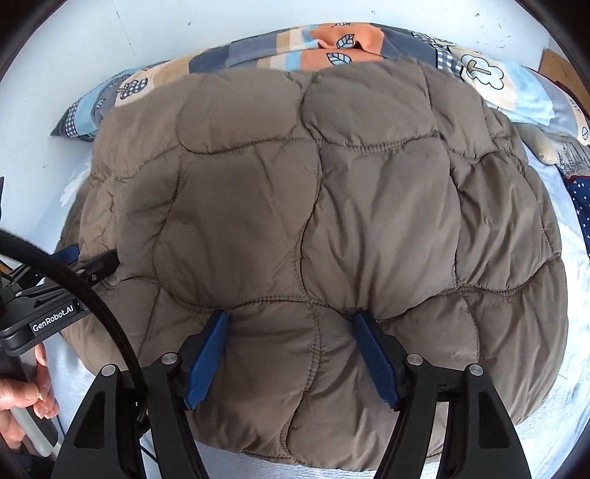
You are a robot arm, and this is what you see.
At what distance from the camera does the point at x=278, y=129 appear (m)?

0.131 m.

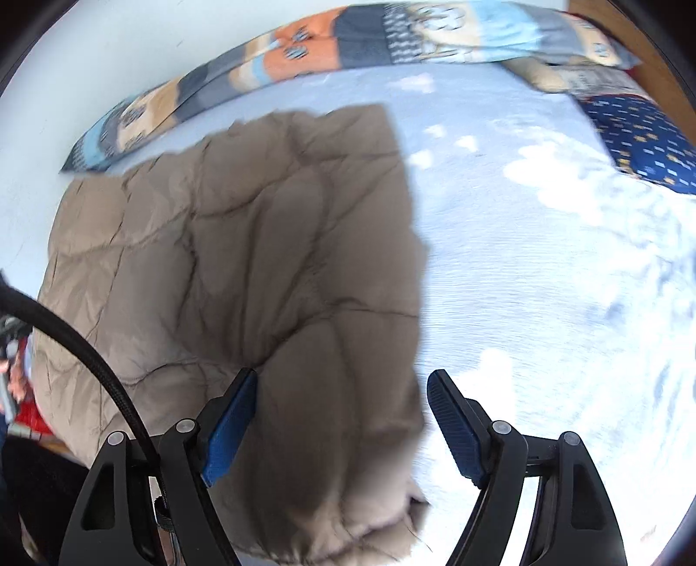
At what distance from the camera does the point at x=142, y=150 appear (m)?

0.532 m.

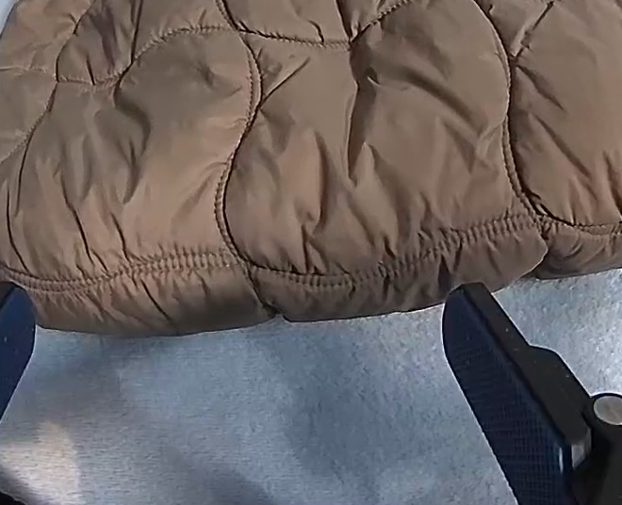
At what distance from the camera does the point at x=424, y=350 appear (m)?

0.213 m.

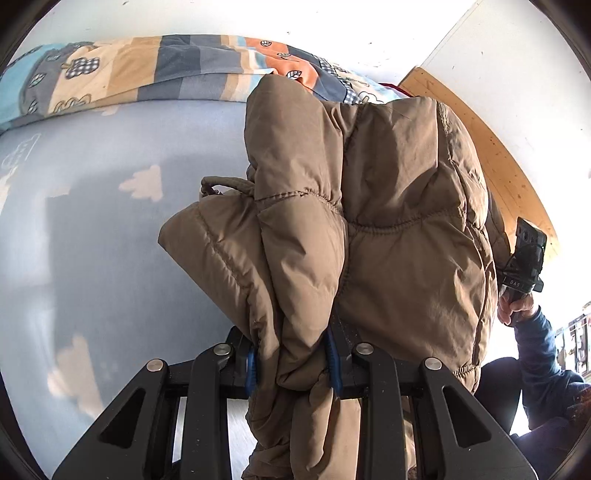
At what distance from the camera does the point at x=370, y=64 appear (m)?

0.880 m.

